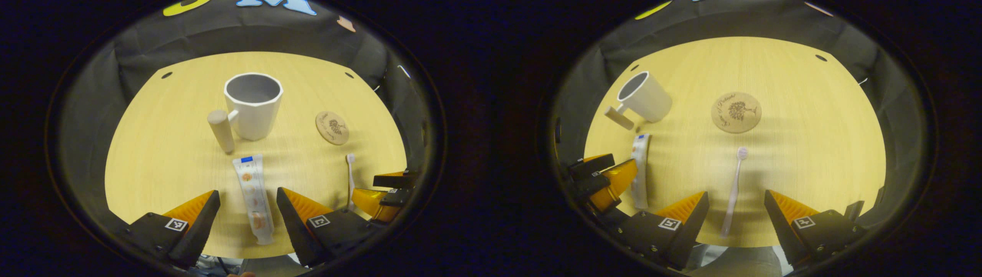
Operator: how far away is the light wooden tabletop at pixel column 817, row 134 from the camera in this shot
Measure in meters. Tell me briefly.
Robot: Estimated at 0.179 m.
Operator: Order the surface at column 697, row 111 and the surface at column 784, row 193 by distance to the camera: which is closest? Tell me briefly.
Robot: It's the surface at column 784, row 193.
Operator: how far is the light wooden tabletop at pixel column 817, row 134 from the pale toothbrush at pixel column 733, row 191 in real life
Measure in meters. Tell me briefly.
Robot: 0.171 m
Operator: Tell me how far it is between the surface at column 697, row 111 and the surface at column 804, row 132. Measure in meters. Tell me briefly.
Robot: They're about 0.192 m apart.
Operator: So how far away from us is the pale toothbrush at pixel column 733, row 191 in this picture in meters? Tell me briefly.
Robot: Estimated at 0.169 m.
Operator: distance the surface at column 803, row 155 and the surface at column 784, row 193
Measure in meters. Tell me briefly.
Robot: approx 0.073 m
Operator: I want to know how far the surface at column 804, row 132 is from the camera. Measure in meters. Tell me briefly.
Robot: I'd estimate 0.183 m.
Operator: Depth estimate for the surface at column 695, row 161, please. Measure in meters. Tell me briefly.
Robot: Somewhere near 0.192 m.
